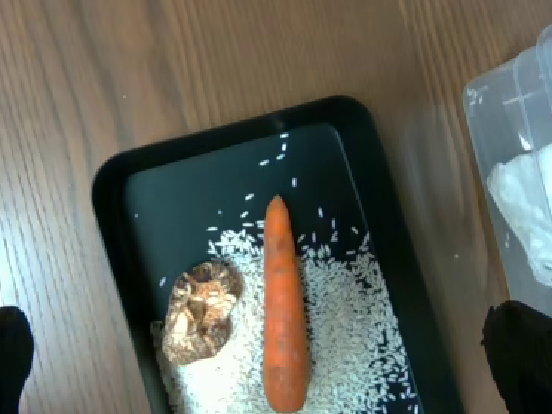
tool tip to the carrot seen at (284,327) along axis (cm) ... 15.9
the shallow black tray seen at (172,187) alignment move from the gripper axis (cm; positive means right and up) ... [-5.8, -8.7]
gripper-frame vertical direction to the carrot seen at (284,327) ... down
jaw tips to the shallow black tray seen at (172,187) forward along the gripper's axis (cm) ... 21.2
